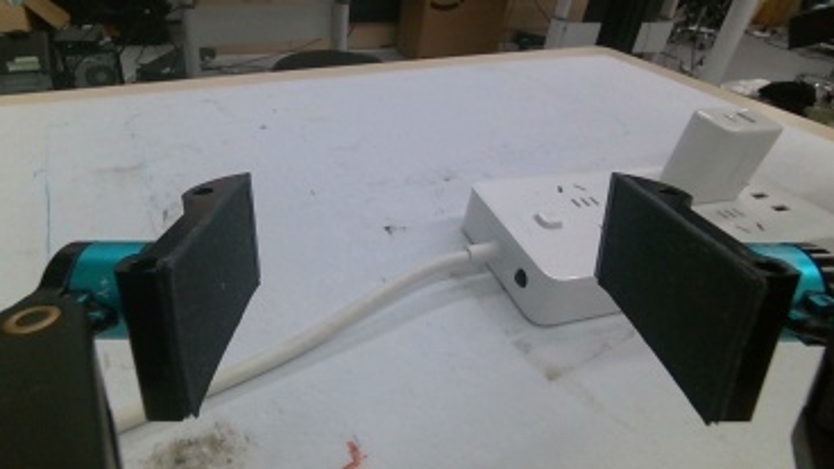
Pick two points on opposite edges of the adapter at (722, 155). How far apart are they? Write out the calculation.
True size: about 4.8 cm
Endpoints: (684, 132), (754, 174)
Apparent size = sqrt((754 - 684)^2 + (174 - 132)^2) = 82 px
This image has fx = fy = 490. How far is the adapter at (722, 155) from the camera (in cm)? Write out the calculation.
Depth = focal length * true size / apparent size = 490 * 4.8 / 82 = 28.7 cm
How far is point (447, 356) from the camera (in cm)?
21.5
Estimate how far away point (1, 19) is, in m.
1.880
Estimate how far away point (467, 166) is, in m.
0.363
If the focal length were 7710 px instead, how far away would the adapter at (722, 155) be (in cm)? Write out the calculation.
Depth = focal length * true size / apparent size = 7710 * 4.8 / 82 = 451.3 cm
